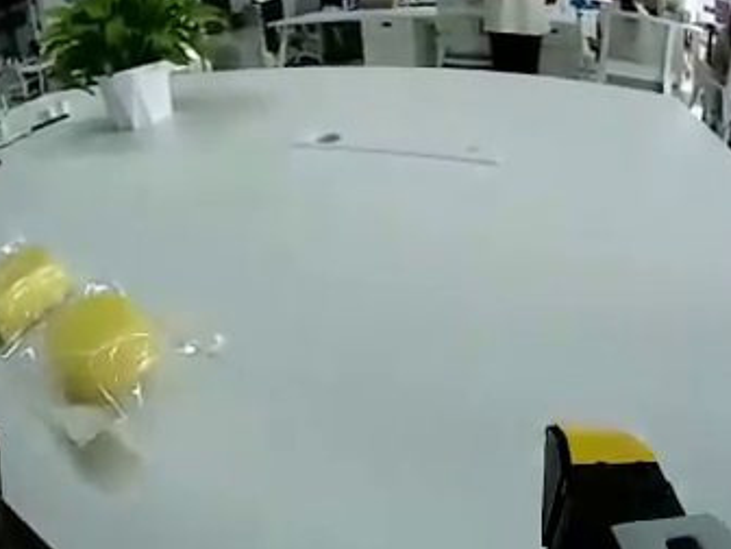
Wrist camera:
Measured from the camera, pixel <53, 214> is 50.8 centimeters away.
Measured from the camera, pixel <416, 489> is 22.3 centimeters away.
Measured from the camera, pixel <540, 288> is 35.3 centimeters away.
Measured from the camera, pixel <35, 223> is 49.0 centimeters away.
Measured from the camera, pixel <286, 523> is 20.7 centimeters away.
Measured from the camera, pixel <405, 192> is 50.1 centimeters away.
